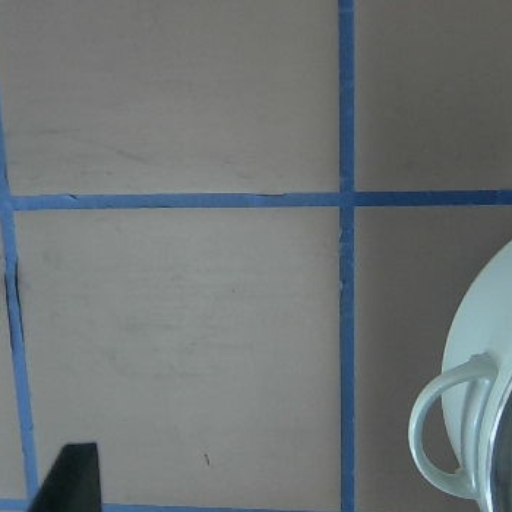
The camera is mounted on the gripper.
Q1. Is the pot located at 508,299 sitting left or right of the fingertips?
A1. For the pot located at 508,299, it's right.

